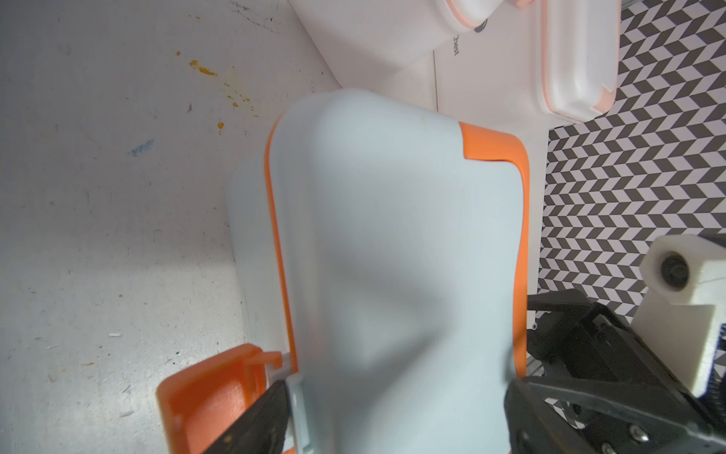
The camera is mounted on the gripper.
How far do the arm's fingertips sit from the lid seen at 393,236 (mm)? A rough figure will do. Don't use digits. fifty-two millimetres
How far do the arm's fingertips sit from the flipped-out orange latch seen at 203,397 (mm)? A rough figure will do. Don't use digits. sixty-three millimetres
